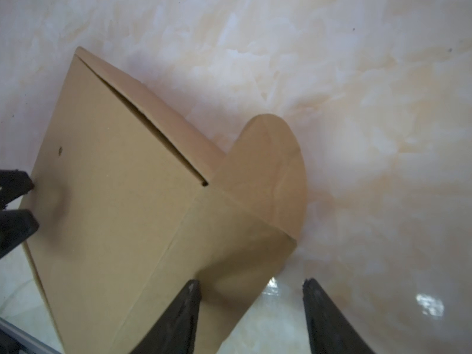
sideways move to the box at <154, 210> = 4.6 centimeters left
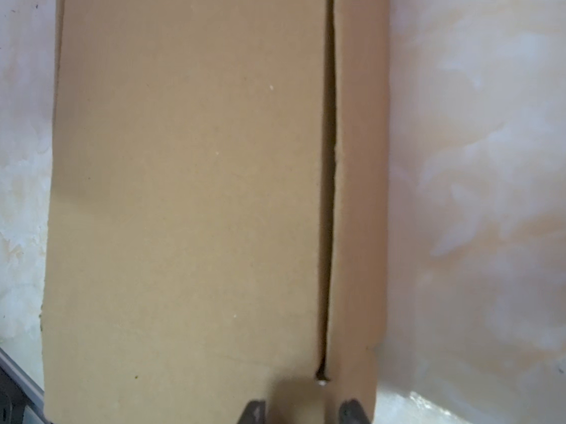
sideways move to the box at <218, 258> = 2.5 centimeters left
